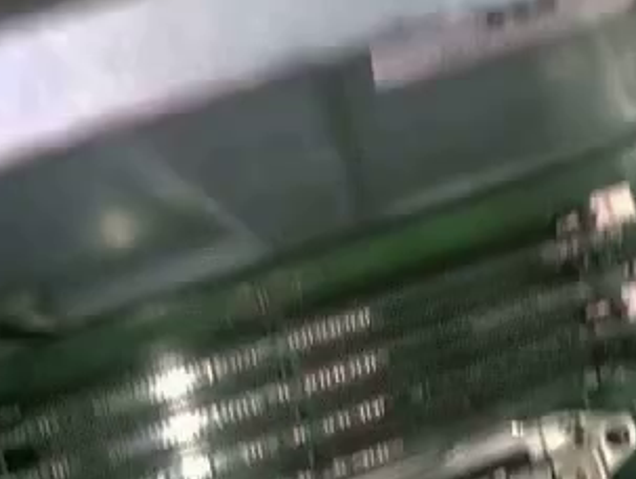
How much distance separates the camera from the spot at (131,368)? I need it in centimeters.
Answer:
20
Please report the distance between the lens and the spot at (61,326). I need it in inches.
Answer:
8
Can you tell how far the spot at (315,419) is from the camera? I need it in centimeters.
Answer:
19
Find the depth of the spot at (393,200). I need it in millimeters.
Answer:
178
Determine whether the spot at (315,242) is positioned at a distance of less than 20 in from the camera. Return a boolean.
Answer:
True
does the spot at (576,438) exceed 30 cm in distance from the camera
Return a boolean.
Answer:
False
